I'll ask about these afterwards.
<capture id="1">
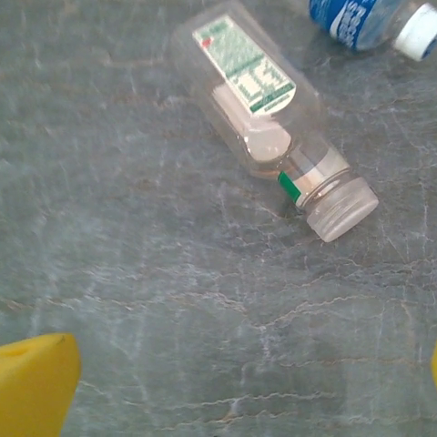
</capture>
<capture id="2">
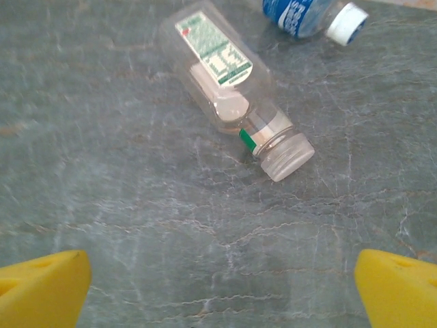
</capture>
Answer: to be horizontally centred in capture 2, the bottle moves left.
